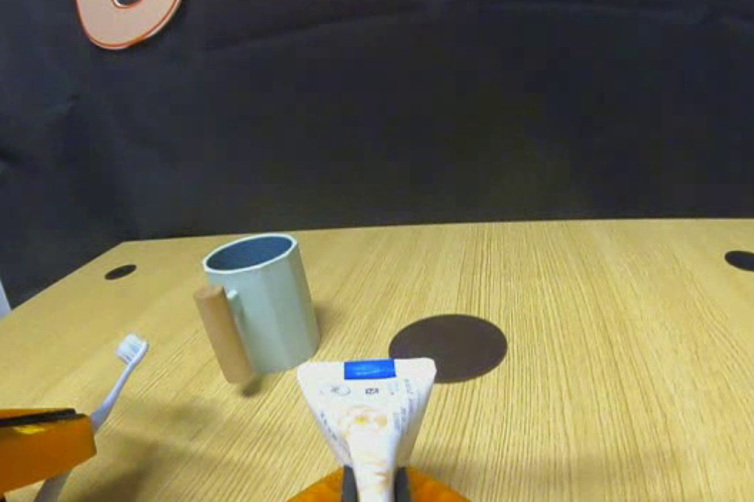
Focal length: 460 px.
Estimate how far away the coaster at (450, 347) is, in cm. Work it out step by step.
Real size ≈ 9.2 cm
Edges: (389, 349), (506, 349)
Apparent size = 506 − 389 = 117 px
Depth = focal length × real size ÷ apparent size = 460 × 9.2 ÷ 117 = 36.2 cm
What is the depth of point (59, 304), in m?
0.557
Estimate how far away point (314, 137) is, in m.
0.562
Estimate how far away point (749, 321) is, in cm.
28.6
